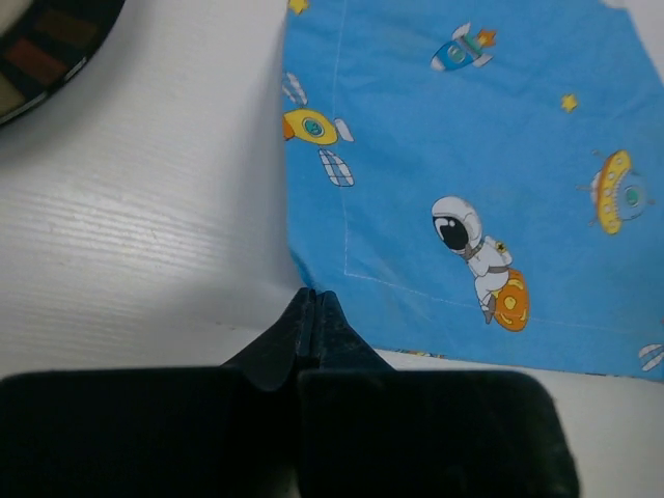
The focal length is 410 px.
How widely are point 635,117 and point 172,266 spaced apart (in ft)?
1.048

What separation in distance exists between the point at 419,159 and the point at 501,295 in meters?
0.090

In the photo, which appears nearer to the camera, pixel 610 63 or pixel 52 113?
pixel 52 113

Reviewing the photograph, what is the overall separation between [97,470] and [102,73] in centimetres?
19.8

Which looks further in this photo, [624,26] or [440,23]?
[624,26]

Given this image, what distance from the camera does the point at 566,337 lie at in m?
0.243

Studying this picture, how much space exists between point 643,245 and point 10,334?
1.178ft

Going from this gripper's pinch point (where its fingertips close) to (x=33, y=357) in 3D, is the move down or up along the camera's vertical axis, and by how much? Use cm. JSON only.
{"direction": "down", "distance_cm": 2.5}

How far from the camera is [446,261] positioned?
221 millimetres

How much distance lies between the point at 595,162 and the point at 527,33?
0.095 metres

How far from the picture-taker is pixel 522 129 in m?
0.252

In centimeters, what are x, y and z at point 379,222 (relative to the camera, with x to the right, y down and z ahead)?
(2.3, -1.7, 20.9)

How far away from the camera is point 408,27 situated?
22.9cm

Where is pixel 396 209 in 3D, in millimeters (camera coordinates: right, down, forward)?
(33, -24, 215)

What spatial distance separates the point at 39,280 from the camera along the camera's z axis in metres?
0.166

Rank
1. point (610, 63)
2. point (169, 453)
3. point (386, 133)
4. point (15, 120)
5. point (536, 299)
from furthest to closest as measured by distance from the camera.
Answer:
point (610, 63) → point (536, 299) → point (386, 133) → point (15, 120) → point (169, 453)

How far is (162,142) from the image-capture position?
0.185 m

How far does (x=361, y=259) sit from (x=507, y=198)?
10.3cm

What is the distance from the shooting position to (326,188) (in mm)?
202

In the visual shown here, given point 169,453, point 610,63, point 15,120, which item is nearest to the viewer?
point 169,453

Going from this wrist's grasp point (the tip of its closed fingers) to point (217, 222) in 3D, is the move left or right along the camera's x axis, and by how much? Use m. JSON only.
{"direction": "left", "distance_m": 0.049}

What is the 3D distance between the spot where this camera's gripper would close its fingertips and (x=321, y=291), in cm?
4.2

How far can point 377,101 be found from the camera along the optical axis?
0.220 meters

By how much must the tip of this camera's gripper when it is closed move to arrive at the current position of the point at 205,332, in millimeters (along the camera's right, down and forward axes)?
(-53, 19, 35)

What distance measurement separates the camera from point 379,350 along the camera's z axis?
0.674 ft

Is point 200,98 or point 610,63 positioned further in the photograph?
point 610,63

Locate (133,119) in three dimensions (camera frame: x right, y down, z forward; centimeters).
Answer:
(-9.1, -6.1, 18.2)
